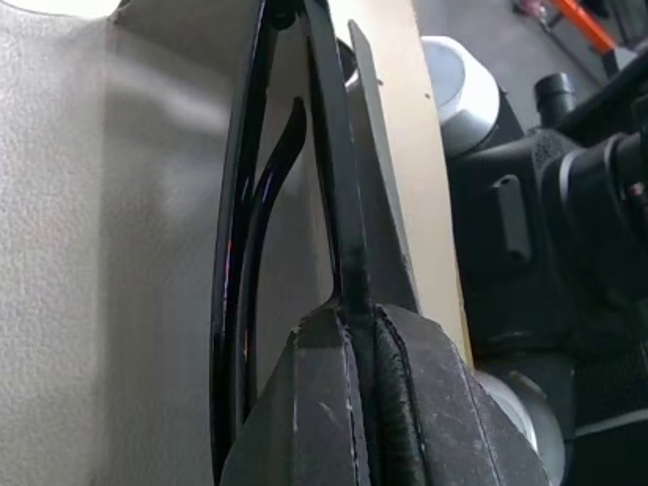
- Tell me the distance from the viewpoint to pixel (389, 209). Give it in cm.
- approx. 11.9 centimetres
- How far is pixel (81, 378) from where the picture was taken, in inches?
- approx. 4.0 inches
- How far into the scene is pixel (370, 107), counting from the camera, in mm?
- approx. 139 millimetres
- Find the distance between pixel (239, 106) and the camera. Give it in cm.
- approx. 12.0 centimetres
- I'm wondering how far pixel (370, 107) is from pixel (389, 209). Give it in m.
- approx. 0.030 metres
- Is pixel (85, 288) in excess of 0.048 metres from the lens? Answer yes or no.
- yes
